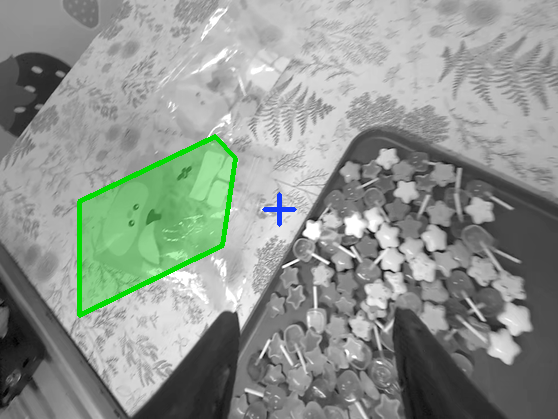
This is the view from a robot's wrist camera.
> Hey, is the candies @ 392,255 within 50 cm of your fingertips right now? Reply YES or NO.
YES
